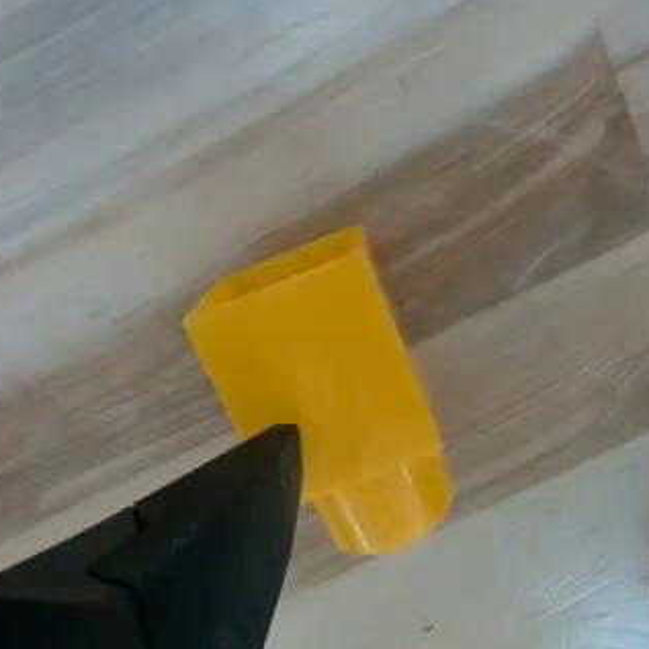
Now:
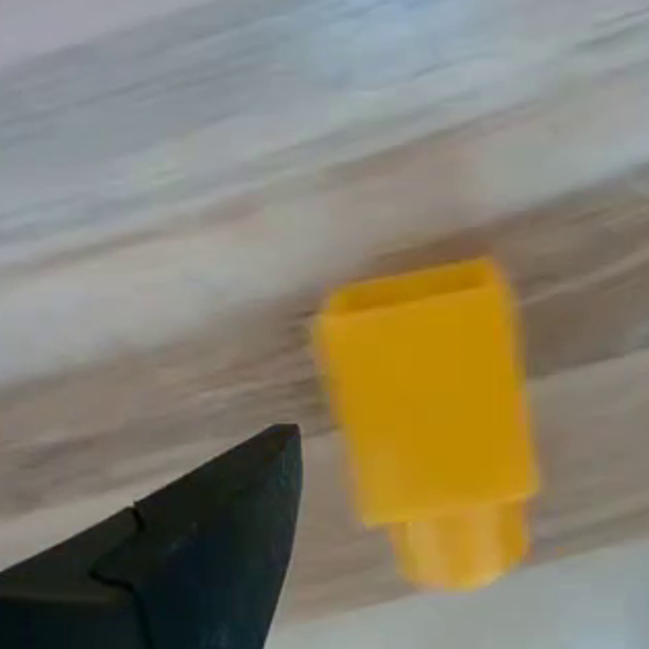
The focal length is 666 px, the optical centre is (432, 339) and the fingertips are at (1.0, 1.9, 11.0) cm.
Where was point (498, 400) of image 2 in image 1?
[388, 363]
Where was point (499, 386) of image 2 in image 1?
[385, 349]
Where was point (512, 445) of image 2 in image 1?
[412, 404]
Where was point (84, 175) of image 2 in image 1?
out of view
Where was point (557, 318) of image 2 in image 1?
[446, 268]
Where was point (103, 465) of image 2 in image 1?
[31, 497]
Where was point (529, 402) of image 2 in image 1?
[419, 360]
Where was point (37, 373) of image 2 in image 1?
out of view
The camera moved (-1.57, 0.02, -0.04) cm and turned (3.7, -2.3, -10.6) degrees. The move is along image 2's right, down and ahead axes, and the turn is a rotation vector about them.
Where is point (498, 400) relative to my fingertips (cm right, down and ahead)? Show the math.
In image 1: (388, 363)
Lens distortion: small
Corrected for the turn = (388, 363) rotated by (-3.7, 2.3, 10.6) degrees = (407, 400)
Disparity in x = 407 - 498 = -91 px
Pixels from centre = 407 - 432 = -25 px
Depth = (focal length × move right - pixels from centre × move ahead) / disparity = (666 × (-1.57) - (-25) × (-0.04)) / (-91) = (-1045.62 - 1) / (-91) = -1046.62 / (-91) = 11.5 cm
Right of the camera = (x - centre x) × depth / focal length = (498 - 432) × 11.5 / 666 = 1.1 cm
Down from the camera = (y - centre y) × depth / focal length = (400 - 339) × 11.5 / 666 = 1.1 cm
From the fingertips = (right, down, depth) - fingertips = (1.1, 1.1, 11.5) - (1.0, 1.9, 11.0) = (0.1, -0.8, 0.5) cm
Is that point where the fingertips would close? maybe
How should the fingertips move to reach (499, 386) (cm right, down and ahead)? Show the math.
In image 1: (385, 349)
Lens distortion: small
Corrected for the turn = (385, 349) rotated by (-3.7, 2.3, 10.6) degrees = (407, 385)
Disparity in x = 407 - 499 = -92 px
Pixels from centre = 407 - 432 = -25 px
Depth = (focal length × move right - pixels from centre × move ahead) / disparity = (666 × (-1.57) - (-25) × (-0.04)) / (-92) = (-1045.62 - 1) / (-92) = -1046.62 / (-92) = 11.4 cm
Right of the camera = (x - centre x) × depth / focal length = (499 - 432) × 11.4 / 666 = 1.1 cm
Down from the camera = (y - centre y) × depth / focal length = (386 - 339) × 11.4 / 666 = 0.8 cm
From the fingertips = (right, down, depth) - fingertips = (1.1, 0.8, 11.4) - (1.0, 1.9, 11.0) = (0.1, -1.1, 0.4) cm
Is that point where the fingertips would close? maybe
